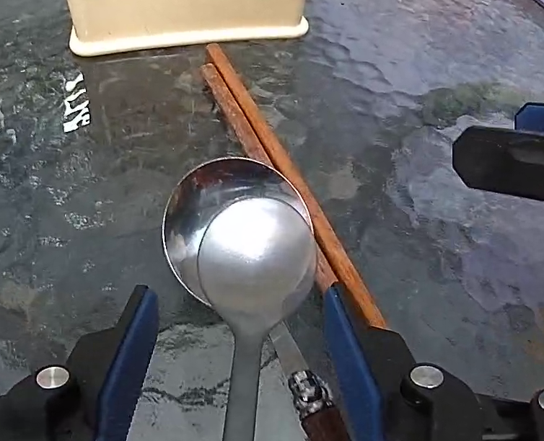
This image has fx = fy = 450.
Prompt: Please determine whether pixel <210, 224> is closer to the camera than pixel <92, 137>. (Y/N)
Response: Y

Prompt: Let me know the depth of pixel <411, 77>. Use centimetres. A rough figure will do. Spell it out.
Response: Twenty-three centimetres

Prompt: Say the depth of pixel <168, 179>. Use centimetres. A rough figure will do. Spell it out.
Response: Seventeen centimetres

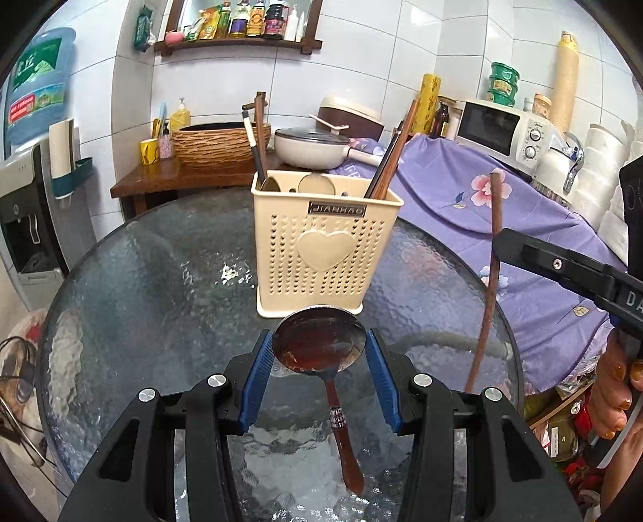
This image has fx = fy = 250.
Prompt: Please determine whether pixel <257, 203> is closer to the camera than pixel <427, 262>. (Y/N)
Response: Y

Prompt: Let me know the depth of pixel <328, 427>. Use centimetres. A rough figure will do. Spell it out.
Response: Nineteen centimetres

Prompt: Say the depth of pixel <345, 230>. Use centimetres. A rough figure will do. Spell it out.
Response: Twenty-three centimetres

